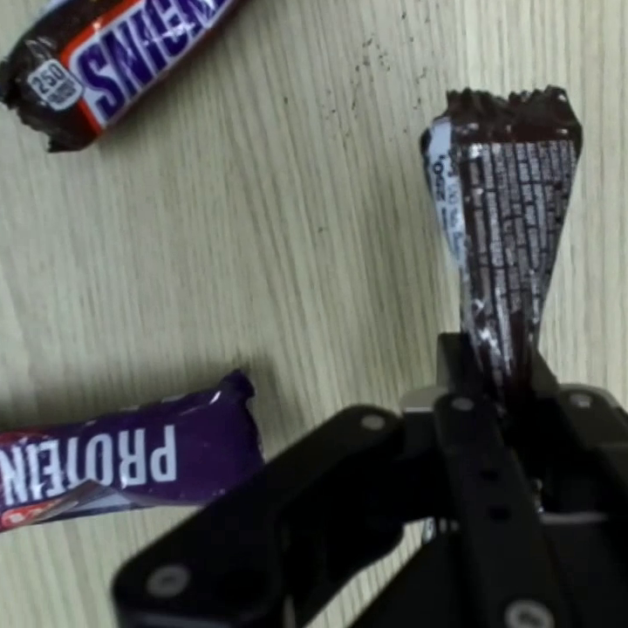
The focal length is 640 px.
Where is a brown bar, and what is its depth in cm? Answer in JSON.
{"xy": [510, 226], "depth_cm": 13.4}
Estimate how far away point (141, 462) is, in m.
0.20
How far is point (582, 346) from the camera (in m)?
0.23
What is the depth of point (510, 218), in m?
0.13
